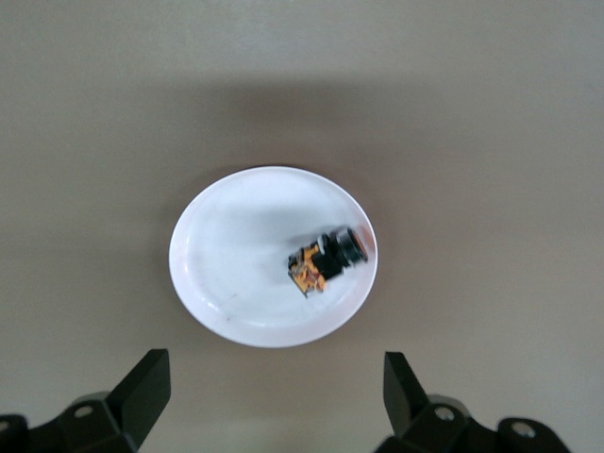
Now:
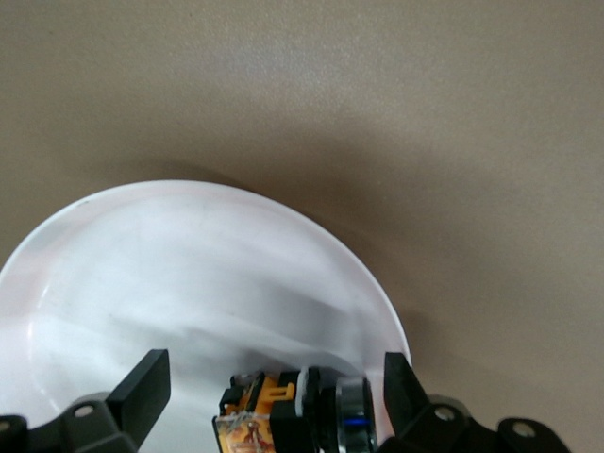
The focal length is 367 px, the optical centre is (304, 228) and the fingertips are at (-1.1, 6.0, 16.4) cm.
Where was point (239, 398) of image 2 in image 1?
[296, 261]
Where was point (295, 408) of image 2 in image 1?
[321, 251]
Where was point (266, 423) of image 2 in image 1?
[311, 263]
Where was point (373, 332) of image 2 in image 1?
[343, 207]
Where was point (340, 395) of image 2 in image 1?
[339, 240]
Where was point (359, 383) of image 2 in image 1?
[345, 232]
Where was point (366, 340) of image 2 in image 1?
[341, 211]
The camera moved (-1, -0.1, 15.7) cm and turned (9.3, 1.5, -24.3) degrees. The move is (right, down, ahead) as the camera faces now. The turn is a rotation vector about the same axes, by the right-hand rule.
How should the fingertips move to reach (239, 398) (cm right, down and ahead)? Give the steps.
In image 1: (296, 261)
Lens distortion: small
Corrected for the turn = (296, 261) rotated by (-9.3, -1.5, 24.3) degrees = (260, 312)
Shift in y = 312 − 398 = -86 px
Pixels from centre = 312 − 228 = 84 px
Depth = (focal length × move down − pixels from centre × move ahead) ÷ shift = (367 × (-0.1) − 84 × 15.7) ÷ (-86) = (-36.7 − 1318.8) ÷ (-86) = -1355.5 ÷ (-86) = 15.8 cm
Right of the camera = (x − centre x) × depth ÷ focal length = (239 − 304) × 15.8 ÷ 367 = -2.8 cm
Down from the camera = (y − centre y) × depth ÷ focal length = (398 − 228) × 15.8 ÷ 367 = 7.3 cm
From the fingertips = (right, down, depth) − fingertips = (-2.8, 7.3, 15.8) − (-1.1, 6.0, 16.4) = (-1.7, 1.3, -0.6) cm
Is that point where the fingertips would close? maybe
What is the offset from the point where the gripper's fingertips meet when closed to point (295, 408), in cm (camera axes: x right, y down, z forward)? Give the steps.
In image 1: (321, 251)
Lens distortion: small
Corrected for the turn = (321, 251) rotated by (-9.3, -1.5, 24.3) degrees = (288, 313)
Shift in y = 313 − 408 = -95 px
Pixels from centre = 313 − 228 = 85 px
Depth = (focal length × move down − pixels from centre × move ahead) ÷ shift = (367 × (-0.1) − 85 × 15.7) ÷ (-95) = (-36.7 − 1334.5) ÷ (-95) = -1371.2 ÷ (-95) = 14.4 cm
Right of the camera = (x − centre x) × depth ÷ focal length = (295 − 304) × 14.4 ÷ 367 = -0.4 cm
Down from the camera = (y − centre y) × depth ÷ focal length = (408 − 228) × 14.4 ÷ 367 = 7.1 cm
From the fingertips = (right, down, depth) − fingertips = (-0.4, 7.1, 14.4) − (-1.1, 6.0, 16.4) = (0.7, 1.1, -2.0) cm
Is that point where the fingertips would close? yes
